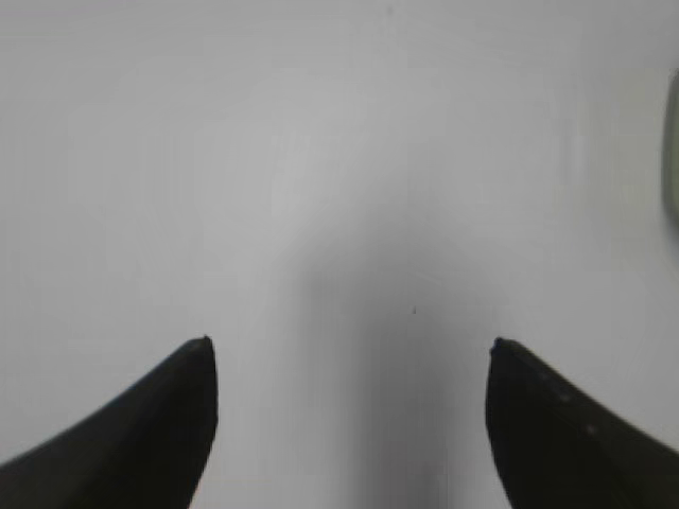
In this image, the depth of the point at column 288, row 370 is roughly 340 mm.
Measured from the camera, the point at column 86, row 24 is 333 mm away.
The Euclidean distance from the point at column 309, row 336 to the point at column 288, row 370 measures 26 mm.
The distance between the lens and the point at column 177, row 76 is 336 mm.
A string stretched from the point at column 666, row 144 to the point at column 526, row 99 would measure 88 mm.
